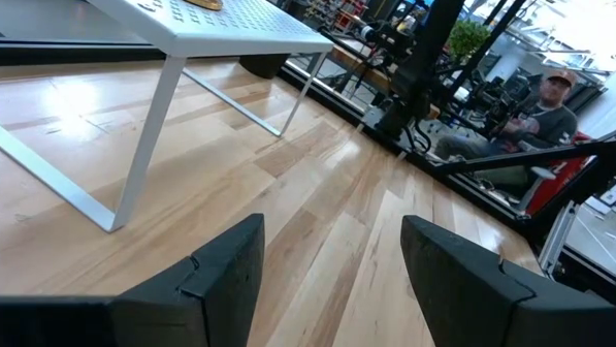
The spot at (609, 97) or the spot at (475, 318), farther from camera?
The spot at (609, 97)

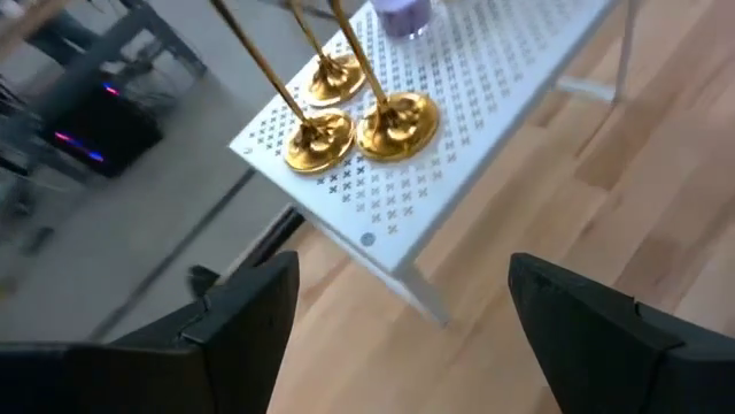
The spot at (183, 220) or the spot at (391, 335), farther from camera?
The spot at (183, 220)

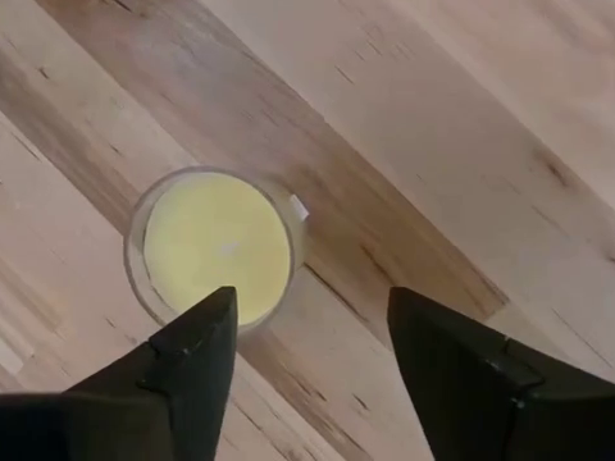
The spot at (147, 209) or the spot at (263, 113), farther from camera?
The spot at (263, 113)

